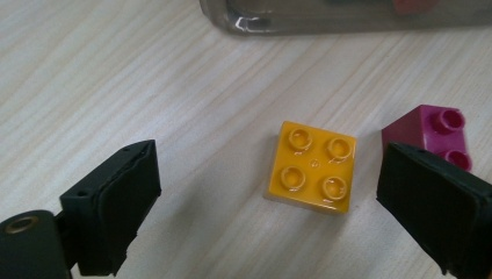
Suppose someone at the camera is told the magenta brick at <433, 128> is rightward of the yellow brick at <312, 167>. Were they told the truth?
Answer:
yes
If the yellow brick at <312, 167> and the magenta brick at <433, 128> are sorted by x with reverse=True, which ends up last, the magenta brick at <433, 128> or the yellow brick at <312, 167>?
Answer:
the yellow brick
